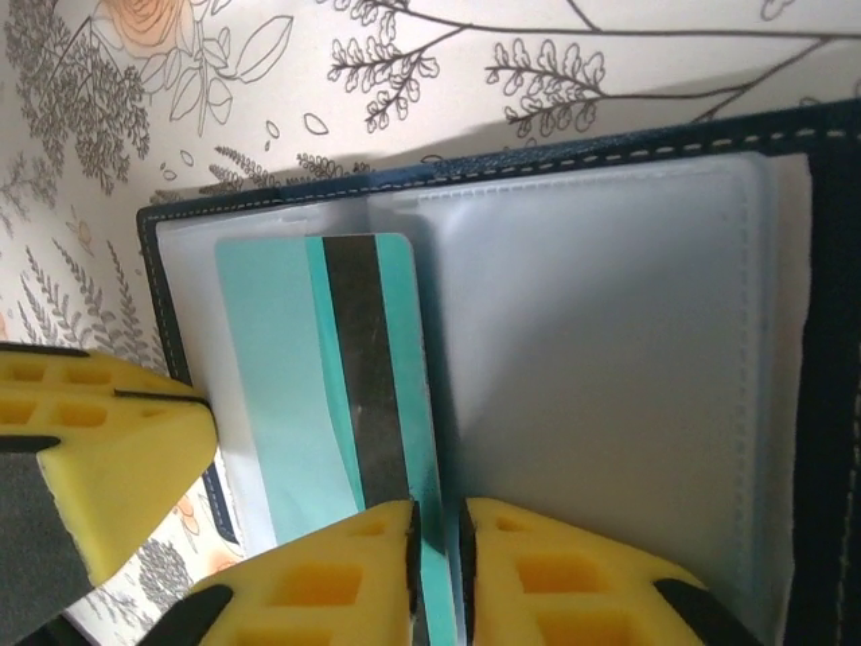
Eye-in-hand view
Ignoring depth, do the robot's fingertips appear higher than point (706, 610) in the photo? yes
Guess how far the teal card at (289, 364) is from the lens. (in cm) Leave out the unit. 11.7
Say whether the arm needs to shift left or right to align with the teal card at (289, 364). left
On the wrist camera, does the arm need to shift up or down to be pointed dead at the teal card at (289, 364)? up
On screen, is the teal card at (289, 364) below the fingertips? no
